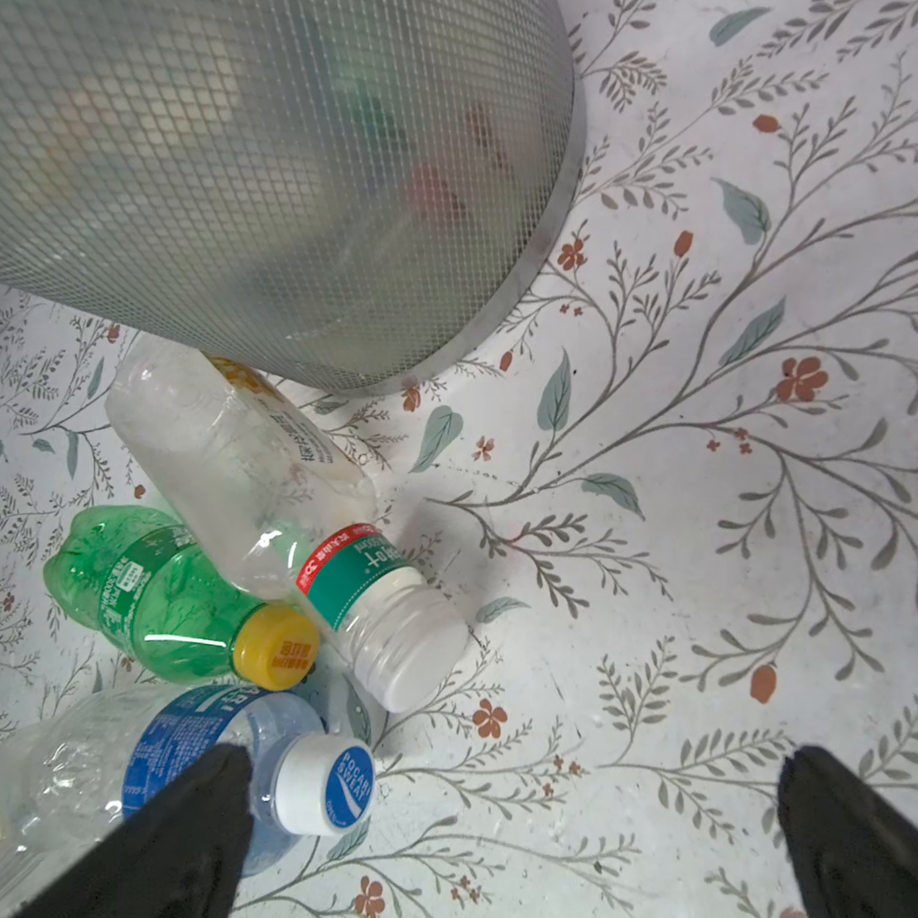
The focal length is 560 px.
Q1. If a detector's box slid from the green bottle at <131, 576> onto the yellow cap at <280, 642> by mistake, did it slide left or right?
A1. right

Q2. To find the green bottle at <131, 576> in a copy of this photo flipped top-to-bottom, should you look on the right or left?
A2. left

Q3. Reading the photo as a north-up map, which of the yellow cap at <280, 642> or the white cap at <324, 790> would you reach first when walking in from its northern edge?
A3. the yellow cap

